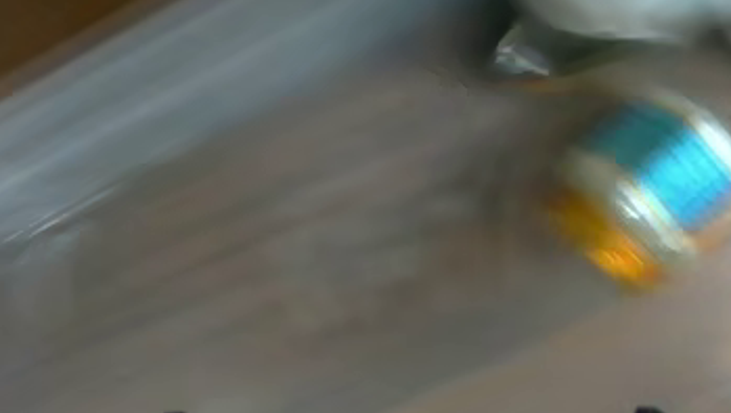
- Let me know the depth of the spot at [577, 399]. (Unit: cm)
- About 22.9 cm from the camera.
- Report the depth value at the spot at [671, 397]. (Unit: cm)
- Somewhere near 22.6 cm.
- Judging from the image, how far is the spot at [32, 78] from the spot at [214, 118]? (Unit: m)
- 0.062 m
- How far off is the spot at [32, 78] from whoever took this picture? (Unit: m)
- Roughly 0.233 m.
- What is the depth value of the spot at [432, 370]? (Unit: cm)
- The camera is 23.2 cm from the spot at [432, 370].
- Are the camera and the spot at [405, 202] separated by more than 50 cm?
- No.
